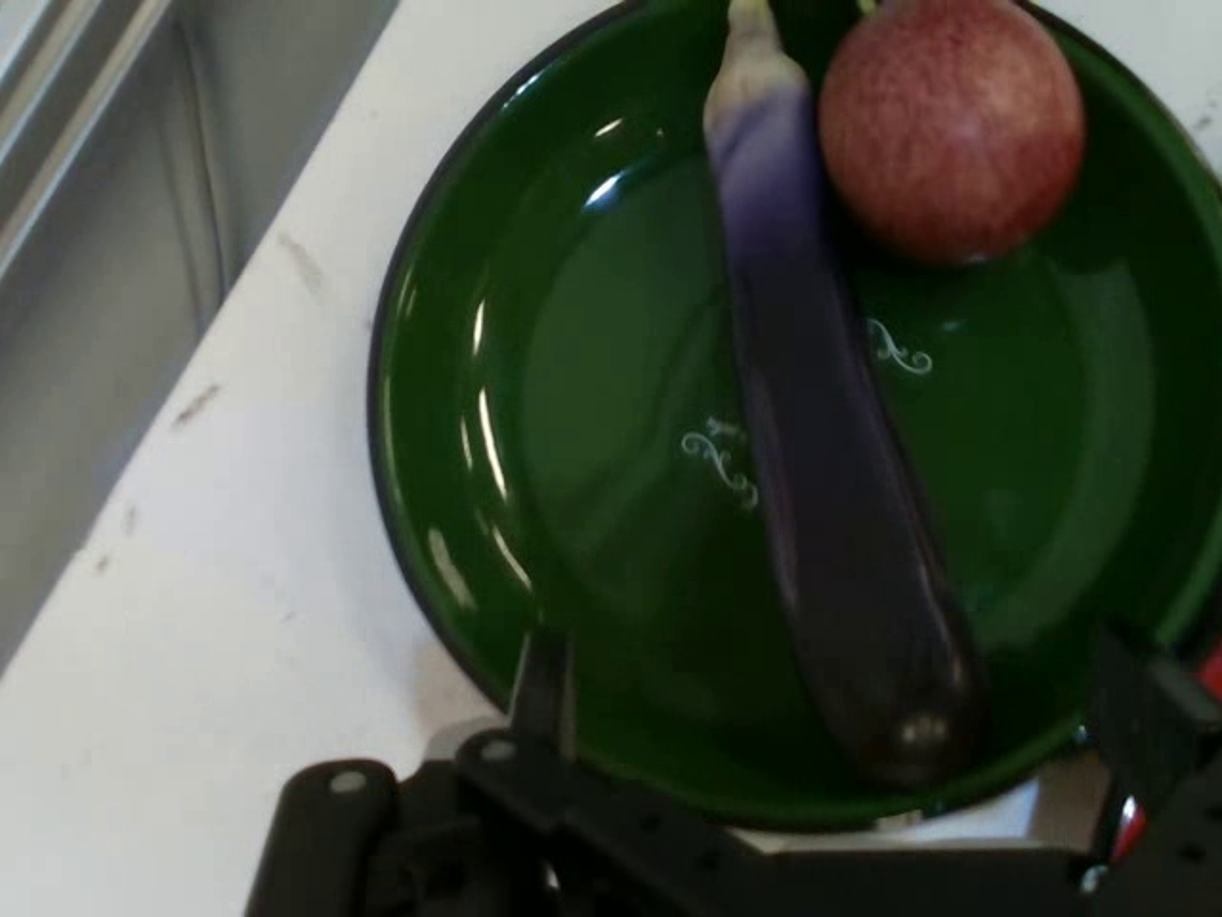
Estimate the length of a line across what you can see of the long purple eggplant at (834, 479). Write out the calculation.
Physical size ≈ 19.1 cm
Edge pixels: (716, 81), (925, 784)
Apparent size = √((925 − 716)² + (784 − 81)²) = 733 px
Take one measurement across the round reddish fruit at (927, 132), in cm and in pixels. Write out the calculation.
Physical size ≈ 6.3 cm
Edge pixels: (820, 132), (1085, 132)
Apparent size = 1085 − 820 = 265 px
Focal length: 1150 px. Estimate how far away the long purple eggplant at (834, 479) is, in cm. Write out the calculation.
Distance = focal length × physical size ÷ apparent size = 1150 × 19.1 ÷ 733 = 30.0 cm
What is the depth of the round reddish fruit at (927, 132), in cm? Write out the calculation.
Distance = focal length × physical size ÷ apparent size = 1150 × 6.3 ÷ 265 = 27.3 cm
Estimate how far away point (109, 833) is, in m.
0.340
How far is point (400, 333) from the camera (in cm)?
31.9
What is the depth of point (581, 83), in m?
0.328
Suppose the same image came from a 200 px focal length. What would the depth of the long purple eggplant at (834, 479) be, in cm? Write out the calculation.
Distance = focal length × physical size ÷ apparent size = 200 × 19.1 ÷ 733 = 5.2 cm
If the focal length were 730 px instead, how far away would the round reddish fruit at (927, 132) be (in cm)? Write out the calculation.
Distance = focal length × physical size ÷ apparent size = 730 × 6.3 ÷ 265 = 17.4 cm
